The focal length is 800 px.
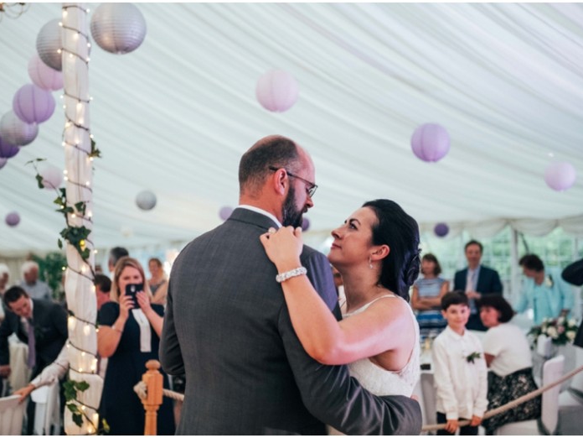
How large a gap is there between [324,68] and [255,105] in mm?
1225

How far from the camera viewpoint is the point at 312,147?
8.42 m

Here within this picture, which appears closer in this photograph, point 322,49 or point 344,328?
point 344,328

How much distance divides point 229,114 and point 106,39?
11.7 feet

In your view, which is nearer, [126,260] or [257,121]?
[126,260]

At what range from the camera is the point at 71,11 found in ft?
12.6

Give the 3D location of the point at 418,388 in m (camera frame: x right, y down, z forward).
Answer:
(0.84, 1.12, 5.31)

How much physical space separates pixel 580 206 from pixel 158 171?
17.4 ft

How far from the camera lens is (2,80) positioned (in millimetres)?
8509

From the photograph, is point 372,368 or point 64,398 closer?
point 372,368

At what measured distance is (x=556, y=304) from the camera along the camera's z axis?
8536mm

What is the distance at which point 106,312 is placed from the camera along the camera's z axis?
4.44 meters

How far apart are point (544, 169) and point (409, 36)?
307 centimetres

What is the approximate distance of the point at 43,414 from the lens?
5720 mm

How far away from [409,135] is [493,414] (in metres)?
3.52

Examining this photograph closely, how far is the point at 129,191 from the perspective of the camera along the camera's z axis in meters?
11.6

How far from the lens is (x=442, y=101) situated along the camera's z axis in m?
6.53

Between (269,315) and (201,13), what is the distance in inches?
190

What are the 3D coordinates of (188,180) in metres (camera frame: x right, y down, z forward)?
(-1.37, -0.51, 10.62)

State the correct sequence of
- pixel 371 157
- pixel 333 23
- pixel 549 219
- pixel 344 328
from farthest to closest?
pixel 549 219, pixel 371 157, pixel 333 23, pixel 344 328

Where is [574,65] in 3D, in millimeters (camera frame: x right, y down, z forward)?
(1831, -990, 5199)

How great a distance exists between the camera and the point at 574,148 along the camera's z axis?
705 cm

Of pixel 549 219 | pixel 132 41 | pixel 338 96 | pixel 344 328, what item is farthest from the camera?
pixel 549 219
